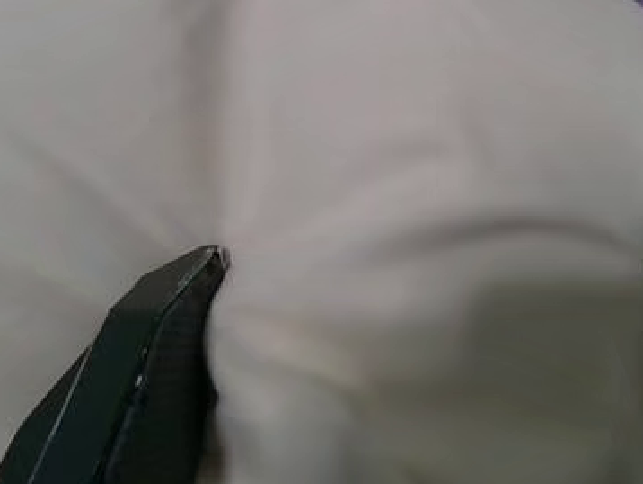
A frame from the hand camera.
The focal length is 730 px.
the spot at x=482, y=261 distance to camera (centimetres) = 10
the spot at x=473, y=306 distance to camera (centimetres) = 10
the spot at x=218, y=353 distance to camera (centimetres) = 10
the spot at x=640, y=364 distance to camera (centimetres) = 10
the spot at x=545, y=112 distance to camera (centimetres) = 11
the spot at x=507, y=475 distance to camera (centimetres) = 9
